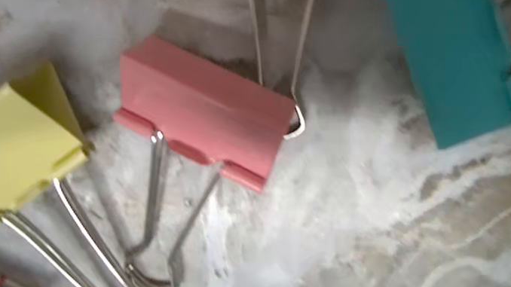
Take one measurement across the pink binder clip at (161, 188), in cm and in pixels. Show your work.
Actual size: about 7.5 cm
Edge pixels: (126, 267), (218, 65)
Size in the image = sqrt((218 - 126)^2 + (267 - 65)^2) = 222 px
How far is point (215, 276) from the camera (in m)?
0.174
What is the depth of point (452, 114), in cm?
13.6
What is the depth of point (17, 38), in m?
0.165
